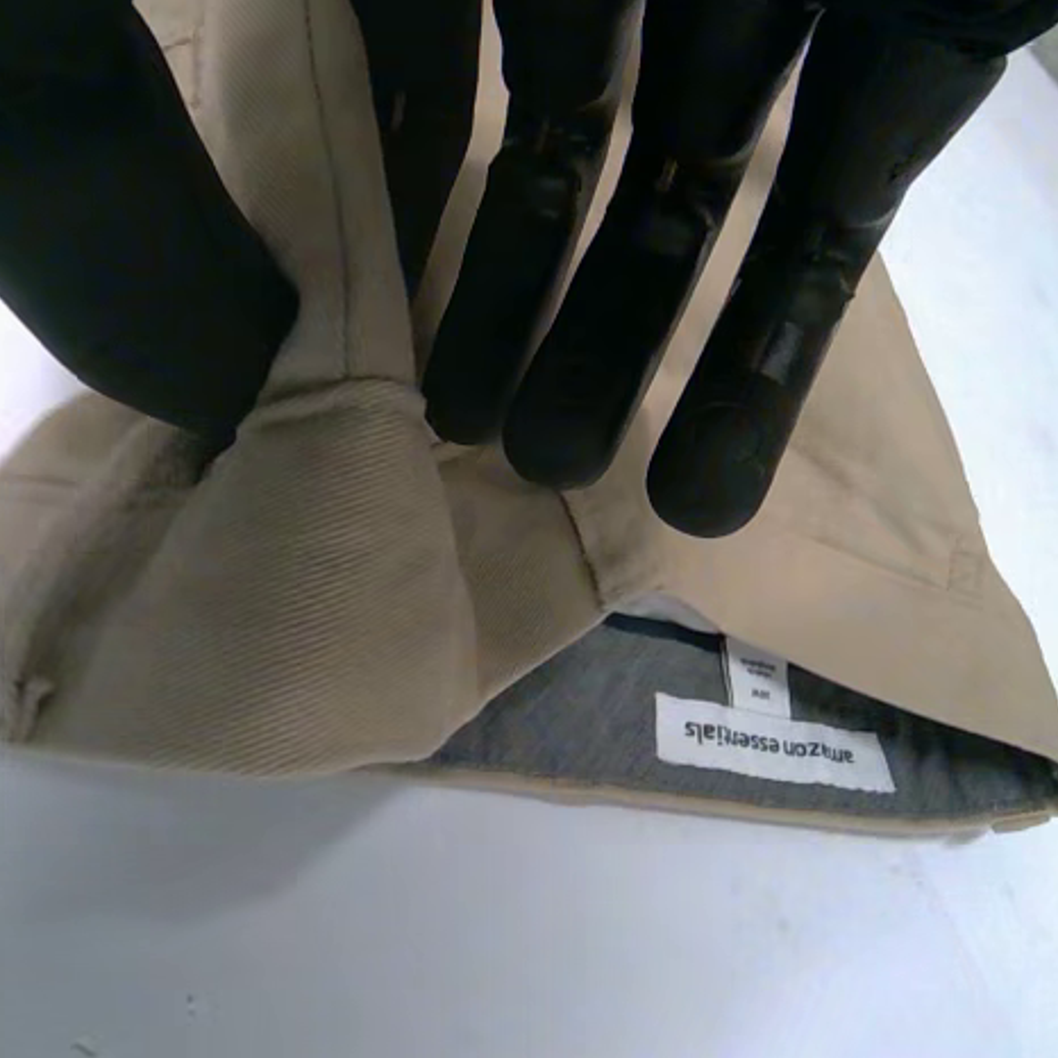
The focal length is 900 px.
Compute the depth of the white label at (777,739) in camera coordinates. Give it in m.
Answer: 0.227 metres.
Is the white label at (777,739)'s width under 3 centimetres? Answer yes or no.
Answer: Yes.
